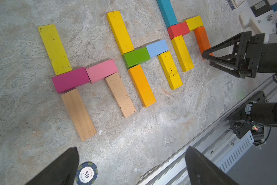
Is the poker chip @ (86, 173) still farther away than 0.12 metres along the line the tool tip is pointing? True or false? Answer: False.
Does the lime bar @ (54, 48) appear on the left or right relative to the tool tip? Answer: Left.
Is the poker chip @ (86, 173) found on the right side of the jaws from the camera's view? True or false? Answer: False.
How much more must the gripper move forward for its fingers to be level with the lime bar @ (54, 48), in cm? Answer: Around 16.4 centimetres.
